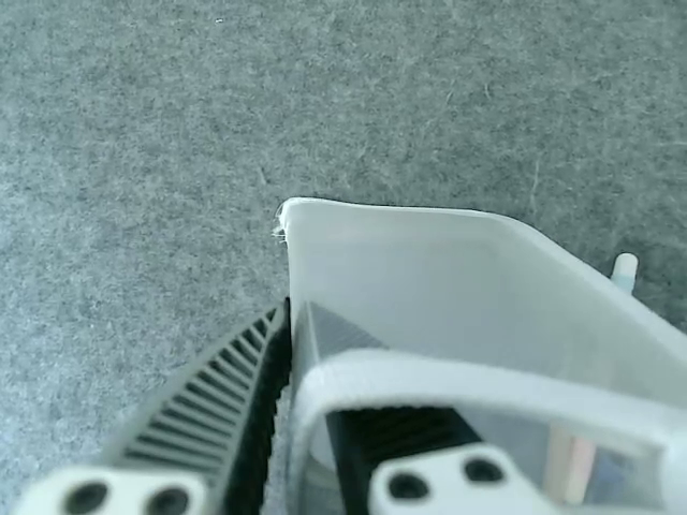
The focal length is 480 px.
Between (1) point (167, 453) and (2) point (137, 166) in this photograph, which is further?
(2) point (137, 166)

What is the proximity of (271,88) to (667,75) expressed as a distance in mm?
270

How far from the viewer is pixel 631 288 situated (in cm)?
29.0

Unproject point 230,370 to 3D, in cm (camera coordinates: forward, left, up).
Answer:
(10.3, 2.4, -2.4)

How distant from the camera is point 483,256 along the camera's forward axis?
287 millimetres

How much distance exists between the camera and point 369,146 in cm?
31.6

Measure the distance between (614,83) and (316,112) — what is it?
203 mm

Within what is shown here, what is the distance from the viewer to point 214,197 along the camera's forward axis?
1.005ft

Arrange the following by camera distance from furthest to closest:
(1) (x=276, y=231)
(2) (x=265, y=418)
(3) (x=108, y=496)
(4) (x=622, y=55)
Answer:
(4) (x=622, y=55), (1) (x=276, y=231), (2) (x=265, y=418), (3) (x=108, y=496)

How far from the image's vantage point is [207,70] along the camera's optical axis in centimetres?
32.8

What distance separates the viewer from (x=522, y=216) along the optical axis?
0.307 meters

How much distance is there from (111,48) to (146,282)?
0.548ft

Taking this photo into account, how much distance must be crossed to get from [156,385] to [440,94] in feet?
0.838

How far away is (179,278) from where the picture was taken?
0.963 ft

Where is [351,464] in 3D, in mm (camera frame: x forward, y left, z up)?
(83, -1, -35)

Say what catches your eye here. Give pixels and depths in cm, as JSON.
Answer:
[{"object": "translucent white pouch", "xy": [429, 279], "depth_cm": 28.0}]

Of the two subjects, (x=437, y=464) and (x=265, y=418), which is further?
(x=265, y=418)

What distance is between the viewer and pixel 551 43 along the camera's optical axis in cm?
33.6
